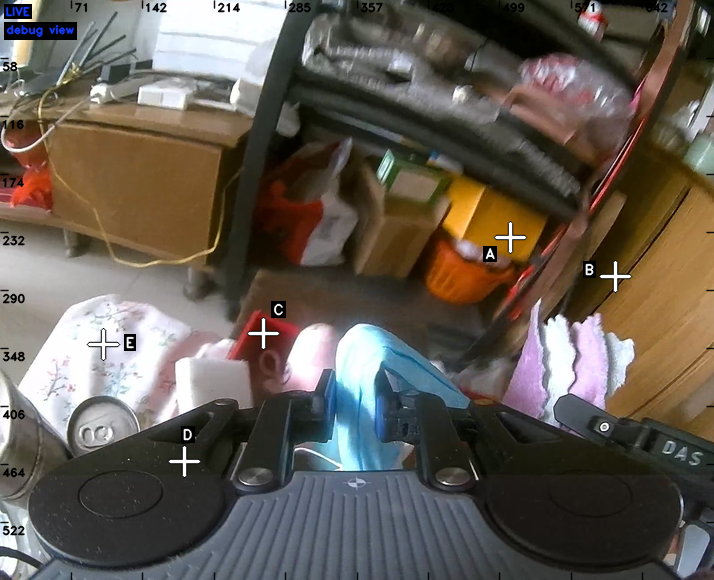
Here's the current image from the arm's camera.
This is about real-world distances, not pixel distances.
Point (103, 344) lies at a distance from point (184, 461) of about 302 mm.
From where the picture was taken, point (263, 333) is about 306 mm away.
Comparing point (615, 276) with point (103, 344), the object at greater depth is point (615, 276).
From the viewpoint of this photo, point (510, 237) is 585 mm away.
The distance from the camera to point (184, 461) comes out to 59 mm.
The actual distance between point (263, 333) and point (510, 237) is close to 499 mm.
